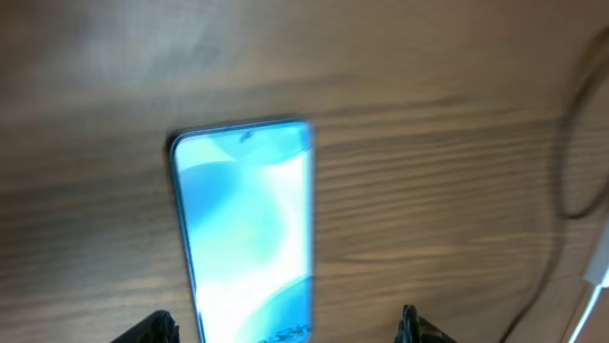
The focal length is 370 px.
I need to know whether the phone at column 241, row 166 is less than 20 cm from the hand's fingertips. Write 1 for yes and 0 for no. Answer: 1
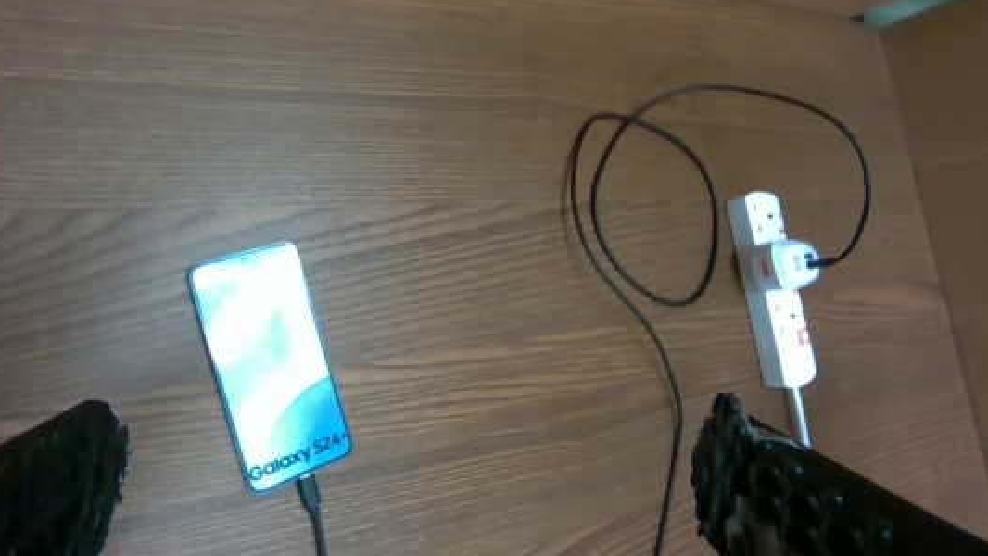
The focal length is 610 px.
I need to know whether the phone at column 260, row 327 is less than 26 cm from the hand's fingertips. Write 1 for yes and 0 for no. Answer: 0
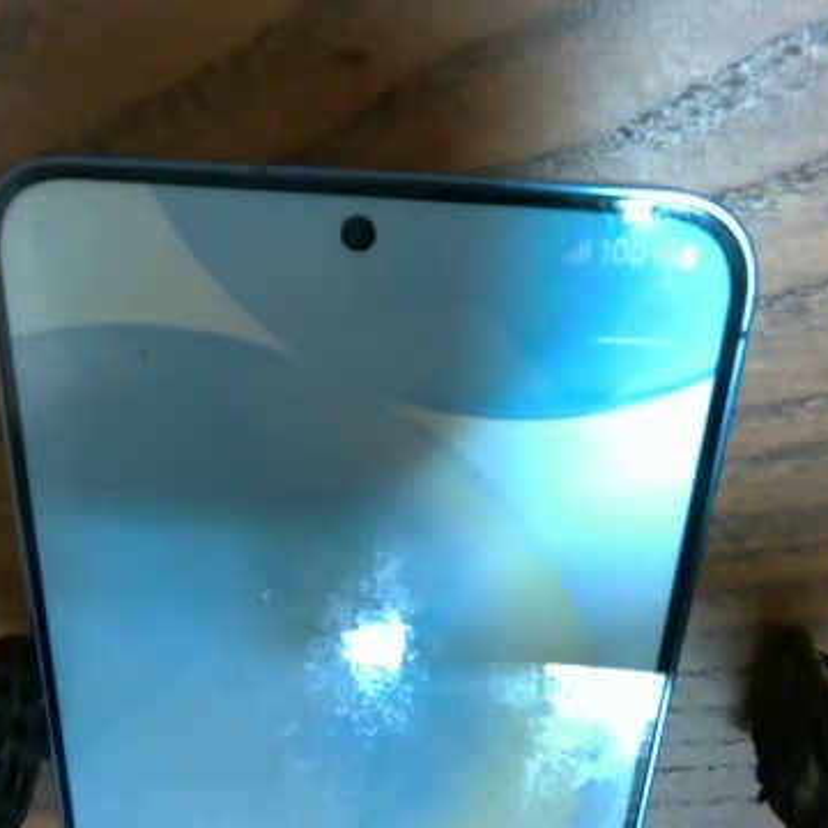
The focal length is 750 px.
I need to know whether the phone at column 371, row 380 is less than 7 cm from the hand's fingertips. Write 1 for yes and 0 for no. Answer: 1
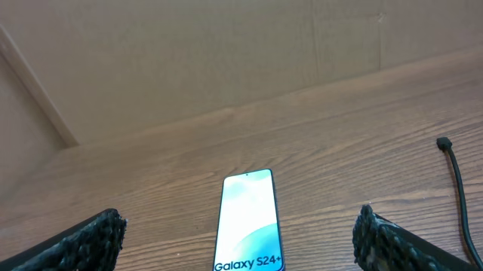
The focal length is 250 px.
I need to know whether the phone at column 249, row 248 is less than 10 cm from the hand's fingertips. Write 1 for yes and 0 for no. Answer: 0
